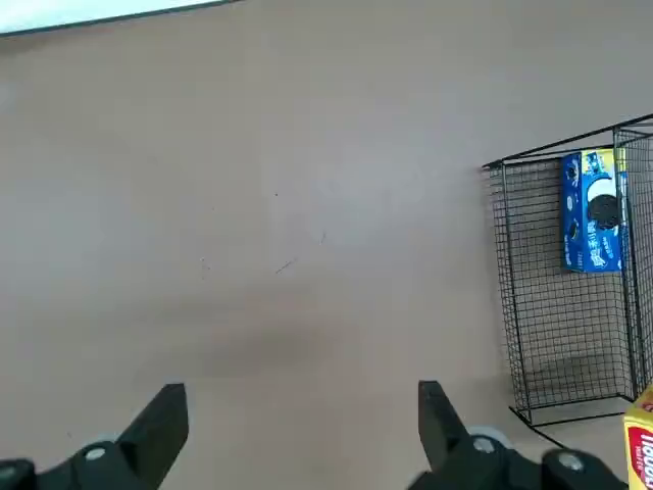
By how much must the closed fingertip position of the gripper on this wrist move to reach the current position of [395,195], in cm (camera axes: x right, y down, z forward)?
(11.4, -13.5, 46.0)

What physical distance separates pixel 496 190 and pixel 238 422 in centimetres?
55.3

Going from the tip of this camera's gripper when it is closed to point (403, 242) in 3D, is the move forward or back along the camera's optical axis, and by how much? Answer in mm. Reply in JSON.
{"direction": "forward", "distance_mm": 465}

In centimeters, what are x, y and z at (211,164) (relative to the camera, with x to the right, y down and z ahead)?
(-18.1, -12.8, 61.4)

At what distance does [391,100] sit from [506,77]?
0.594ft

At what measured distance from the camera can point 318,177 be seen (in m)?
0.615

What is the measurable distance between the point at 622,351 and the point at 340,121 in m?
0.577

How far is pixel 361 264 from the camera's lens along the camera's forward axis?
62.2 cm

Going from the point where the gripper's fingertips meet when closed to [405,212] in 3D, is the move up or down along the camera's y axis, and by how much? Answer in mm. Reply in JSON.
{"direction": "up", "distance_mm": 108}

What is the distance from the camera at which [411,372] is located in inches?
24.86

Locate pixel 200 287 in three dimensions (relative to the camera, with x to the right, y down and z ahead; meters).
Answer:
(-0.202, 0.064, 0.625)

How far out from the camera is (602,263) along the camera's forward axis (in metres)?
0.554

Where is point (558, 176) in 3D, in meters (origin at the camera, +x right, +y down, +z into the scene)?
(0.358, -0.110, 0.609)

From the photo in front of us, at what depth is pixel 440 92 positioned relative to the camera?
23.87 inches

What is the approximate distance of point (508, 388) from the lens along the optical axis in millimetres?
632

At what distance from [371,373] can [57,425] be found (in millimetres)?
518

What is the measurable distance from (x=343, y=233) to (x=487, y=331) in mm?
278

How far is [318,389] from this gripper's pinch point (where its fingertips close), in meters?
0.509

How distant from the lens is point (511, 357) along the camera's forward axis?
2.064ft

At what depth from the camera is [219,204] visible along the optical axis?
61.8 centimetres

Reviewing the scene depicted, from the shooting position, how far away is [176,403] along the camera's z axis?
5.08 inches

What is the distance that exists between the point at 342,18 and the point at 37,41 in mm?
471
